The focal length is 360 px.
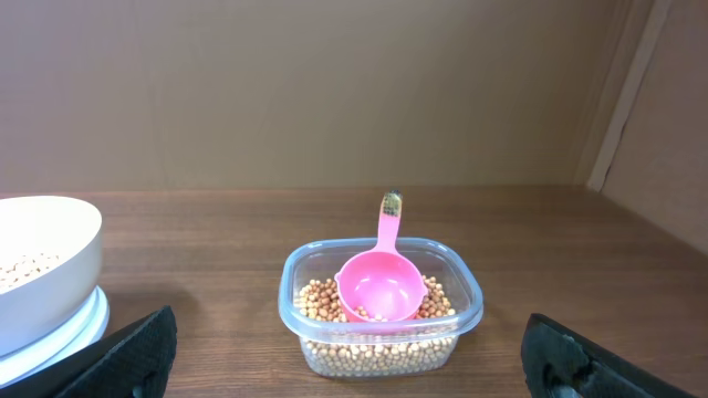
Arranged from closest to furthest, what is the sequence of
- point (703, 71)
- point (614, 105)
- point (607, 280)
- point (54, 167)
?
point (607, 280) → point (703, 71) → point (54, 167) → point (614, 105)

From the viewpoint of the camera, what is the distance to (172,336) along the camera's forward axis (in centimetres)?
9.2

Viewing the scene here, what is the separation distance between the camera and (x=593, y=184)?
678 mm

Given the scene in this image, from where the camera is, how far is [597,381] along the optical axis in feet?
0.22

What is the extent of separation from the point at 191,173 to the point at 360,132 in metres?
0.29

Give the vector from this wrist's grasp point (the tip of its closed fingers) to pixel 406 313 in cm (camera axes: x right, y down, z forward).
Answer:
(4.7, 6.2, 20.5)

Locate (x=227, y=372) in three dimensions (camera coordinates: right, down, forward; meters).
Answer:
(-0.102, 0.144, 0.295)

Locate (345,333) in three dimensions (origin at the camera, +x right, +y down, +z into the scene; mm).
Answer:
(-3, 92, 243)

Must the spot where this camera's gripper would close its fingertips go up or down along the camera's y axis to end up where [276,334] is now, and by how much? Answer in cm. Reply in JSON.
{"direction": "down", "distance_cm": 9.2}

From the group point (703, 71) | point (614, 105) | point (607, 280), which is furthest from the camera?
point (614, 105)

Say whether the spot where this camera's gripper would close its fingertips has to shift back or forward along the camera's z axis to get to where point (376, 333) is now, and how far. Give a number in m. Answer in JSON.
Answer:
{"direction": "forward", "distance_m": 0.149}

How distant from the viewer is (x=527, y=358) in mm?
93

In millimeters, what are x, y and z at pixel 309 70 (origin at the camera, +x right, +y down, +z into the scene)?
(-63, -198, 552)

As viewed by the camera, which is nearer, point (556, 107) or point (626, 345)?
point (626, 345)

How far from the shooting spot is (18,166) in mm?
567

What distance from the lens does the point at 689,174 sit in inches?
20.22

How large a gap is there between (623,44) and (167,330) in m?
0.75

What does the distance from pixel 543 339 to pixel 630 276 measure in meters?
0.46

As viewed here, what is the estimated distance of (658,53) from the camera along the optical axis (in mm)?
561

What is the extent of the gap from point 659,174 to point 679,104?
106 millimetres

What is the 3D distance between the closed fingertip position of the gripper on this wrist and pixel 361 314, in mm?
227

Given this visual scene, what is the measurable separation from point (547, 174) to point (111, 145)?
0.77 m

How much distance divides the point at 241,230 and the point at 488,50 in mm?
470

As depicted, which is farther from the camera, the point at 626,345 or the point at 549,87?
the point at 549,87

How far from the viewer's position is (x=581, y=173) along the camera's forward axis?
688 mm

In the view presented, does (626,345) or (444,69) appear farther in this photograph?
(444,69)

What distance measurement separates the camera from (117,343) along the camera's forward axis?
0.237 feet
